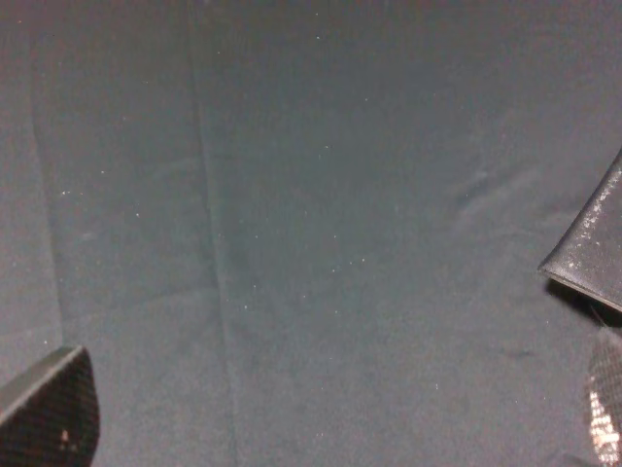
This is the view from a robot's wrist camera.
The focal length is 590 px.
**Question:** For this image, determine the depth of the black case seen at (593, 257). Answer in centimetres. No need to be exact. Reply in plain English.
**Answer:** Approximately 37 cm.

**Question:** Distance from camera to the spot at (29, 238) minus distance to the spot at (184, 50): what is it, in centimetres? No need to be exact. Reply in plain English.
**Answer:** About -10 cm.

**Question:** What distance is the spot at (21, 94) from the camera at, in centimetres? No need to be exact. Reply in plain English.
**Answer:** Maybe 50 cm.

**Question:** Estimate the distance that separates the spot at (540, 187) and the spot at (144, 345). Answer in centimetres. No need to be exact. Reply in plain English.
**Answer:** Around 30 cm, point to point.

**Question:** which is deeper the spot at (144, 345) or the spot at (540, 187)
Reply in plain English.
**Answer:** The spot at (540, 187) is further away.

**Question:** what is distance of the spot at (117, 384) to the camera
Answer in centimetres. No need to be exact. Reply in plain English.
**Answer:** It's 36 cm away.

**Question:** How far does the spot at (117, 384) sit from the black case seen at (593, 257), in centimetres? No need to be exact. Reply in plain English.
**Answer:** Roughly 30 cm in a straight line.

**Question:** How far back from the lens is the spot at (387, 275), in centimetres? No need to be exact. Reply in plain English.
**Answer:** It's 40 cm away.

